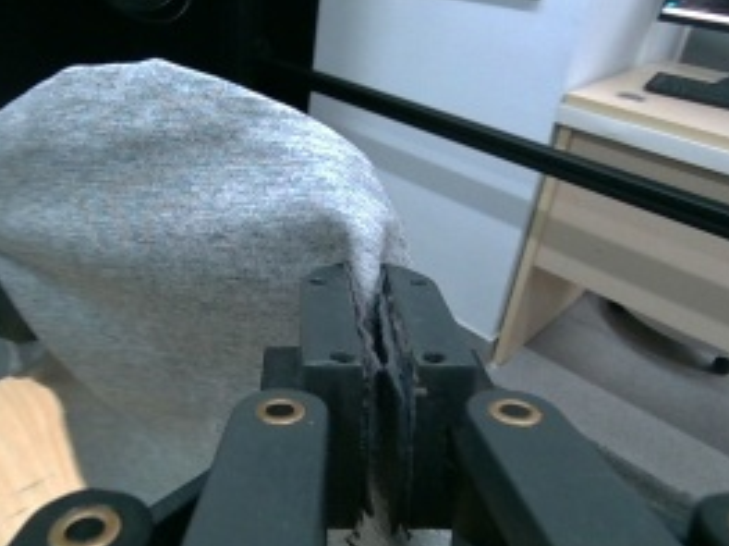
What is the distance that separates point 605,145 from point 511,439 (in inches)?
52.11

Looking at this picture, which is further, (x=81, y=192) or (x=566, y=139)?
(x=566, y=139)

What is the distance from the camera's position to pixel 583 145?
4.259ft

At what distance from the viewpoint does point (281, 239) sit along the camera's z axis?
12.6 cm

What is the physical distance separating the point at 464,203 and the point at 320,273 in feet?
4.803

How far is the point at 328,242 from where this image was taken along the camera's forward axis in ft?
0.404

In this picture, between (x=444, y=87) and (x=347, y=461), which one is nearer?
(x=347, y=461)

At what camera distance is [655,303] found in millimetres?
1352

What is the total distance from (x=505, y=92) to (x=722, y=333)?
0.670m

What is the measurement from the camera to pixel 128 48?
147.2cm

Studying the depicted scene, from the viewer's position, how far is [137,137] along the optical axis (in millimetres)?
141

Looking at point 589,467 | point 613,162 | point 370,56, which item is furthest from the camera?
point 370,56

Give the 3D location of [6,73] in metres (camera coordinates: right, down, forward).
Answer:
(-0.801, -0.448, 1.280)

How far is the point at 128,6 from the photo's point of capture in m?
1.376

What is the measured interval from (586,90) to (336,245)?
1.345 metres

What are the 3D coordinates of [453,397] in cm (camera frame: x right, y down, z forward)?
(1.1, 1.6, 8.0)

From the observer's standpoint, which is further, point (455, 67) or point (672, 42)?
point (672, 42)

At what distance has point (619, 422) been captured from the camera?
1.523 meters

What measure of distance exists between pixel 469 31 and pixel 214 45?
2.032 ft

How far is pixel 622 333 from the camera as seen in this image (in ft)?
6.061

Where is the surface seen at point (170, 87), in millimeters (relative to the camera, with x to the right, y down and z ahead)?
(-45, -43, 137)

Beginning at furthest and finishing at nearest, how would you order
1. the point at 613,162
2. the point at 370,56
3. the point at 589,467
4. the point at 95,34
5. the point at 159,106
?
the point at 370,56
the point at 95,34
the point at 613,162
the point at 159,106
the point at 589,467

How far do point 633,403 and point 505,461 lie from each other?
1.694 meters
